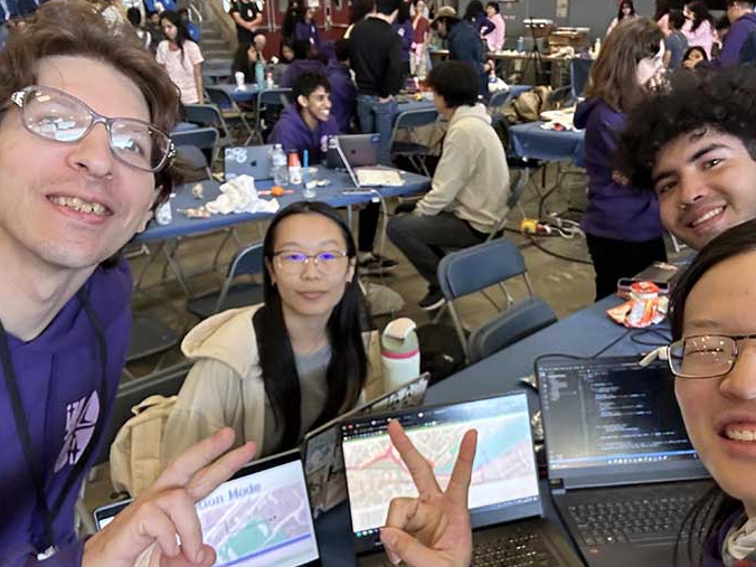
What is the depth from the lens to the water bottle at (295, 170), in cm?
433.6
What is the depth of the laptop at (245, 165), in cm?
430.9
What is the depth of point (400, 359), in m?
1.877
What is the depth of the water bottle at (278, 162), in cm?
432.8
